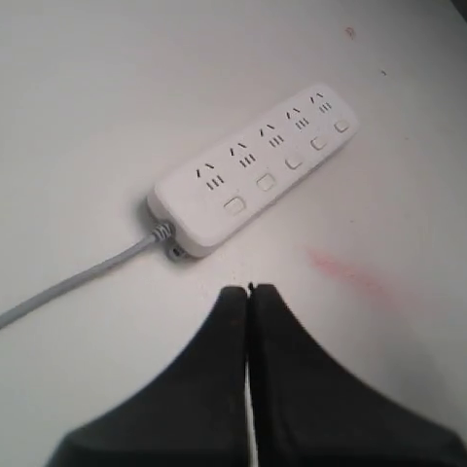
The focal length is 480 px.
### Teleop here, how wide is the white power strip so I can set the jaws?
Best guess: 7.1 cm.

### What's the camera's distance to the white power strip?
Estimated at 42.7 cm.

